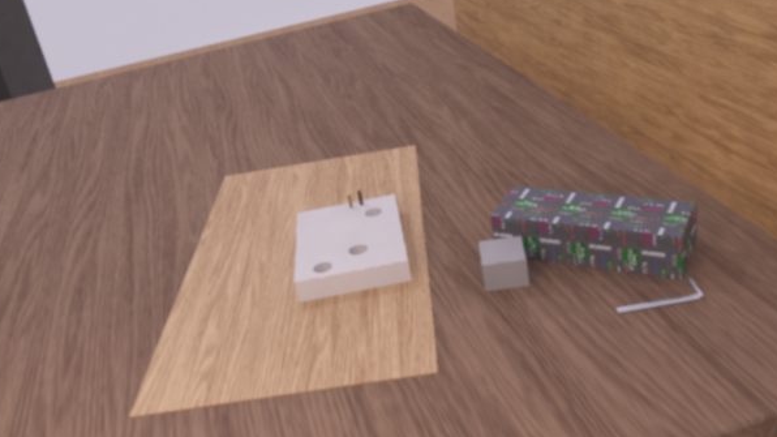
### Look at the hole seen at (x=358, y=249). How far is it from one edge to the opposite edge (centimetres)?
2.2 cm

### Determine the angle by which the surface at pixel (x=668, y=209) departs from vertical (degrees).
90°

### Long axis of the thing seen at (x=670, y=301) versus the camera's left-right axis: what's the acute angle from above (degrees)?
3°

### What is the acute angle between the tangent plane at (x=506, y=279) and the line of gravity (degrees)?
0°

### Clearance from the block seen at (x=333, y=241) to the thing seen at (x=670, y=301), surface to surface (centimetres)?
21.8 cm

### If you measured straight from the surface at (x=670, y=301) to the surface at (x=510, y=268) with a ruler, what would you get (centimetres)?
15.4 cm

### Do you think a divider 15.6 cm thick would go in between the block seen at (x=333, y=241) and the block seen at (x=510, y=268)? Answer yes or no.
no

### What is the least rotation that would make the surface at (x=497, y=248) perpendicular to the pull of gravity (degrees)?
0°

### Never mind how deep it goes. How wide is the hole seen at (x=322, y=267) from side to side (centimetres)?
2.1 cm

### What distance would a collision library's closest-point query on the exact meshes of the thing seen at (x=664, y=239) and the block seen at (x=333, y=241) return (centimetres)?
9.6 cm

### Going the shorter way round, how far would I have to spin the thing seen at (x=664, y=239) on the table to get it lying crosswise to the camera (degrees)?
29°

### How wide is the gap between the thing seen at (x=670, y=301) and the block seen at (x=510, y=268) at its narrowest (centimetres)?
9.5 cm

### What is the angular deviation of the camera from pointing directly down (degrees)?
62°

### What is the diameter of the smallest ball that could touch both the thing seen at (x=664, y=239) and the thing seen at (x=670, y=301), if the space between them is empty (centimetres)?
0.4 cm

